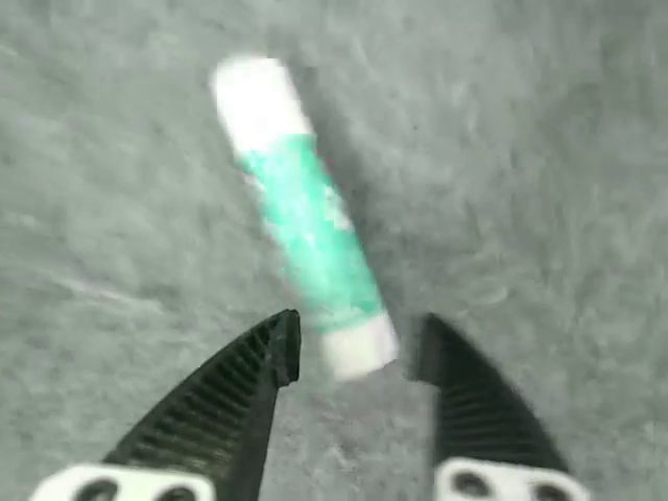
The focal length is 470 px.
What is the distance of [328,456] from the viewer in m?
0.157

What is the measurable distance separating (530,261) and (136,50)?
13.2 cm

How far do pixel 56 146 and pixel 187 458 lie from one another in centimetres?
9.9

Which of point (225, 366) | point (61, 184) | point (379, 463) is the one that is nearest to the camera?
point (225, 366)

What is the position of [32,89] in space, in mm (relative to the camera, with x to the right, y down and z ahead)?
(-85, -44, 128)

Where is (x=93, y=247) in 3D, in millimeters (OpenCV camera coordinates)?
(-73, -1, 138)

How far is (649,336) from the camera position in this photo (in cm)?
15.9

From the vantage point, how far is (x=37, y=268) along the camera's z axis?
0.451 feet

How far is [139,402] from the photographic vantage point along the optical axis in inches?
5.82

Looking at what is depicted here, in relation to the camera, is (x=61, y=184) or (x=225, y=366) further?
(x=61, y=184)

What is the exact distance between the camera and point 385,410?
0.156 metres

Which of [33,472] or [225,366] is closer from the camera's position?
[225,366]

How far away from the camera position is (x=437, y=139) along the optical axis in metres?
0.141

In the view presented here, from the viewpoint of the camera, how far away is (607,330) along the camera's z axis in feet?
0.517

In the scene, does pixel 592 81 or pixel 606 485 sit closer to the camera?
pixel 592 81

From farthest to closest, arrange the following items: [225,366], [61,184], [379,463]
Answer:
1. [379,463]
2. [61,184]
3. [225,366]

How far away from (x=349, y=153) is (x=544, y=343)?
0.090 m

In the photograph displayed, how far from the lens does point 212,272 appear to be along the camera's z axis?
143 mm

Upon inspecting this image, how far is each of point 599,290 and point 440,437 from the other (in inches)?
3.80

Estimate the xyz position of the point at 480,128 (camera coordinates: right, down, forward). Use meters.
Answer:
(0.041, -0.037, 0.141)

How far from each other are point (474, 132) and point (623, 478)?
0.135 meters

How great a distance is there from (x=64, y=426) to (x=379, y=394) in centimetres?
10.0

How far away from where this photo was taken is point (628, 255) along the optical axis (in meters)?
0.153
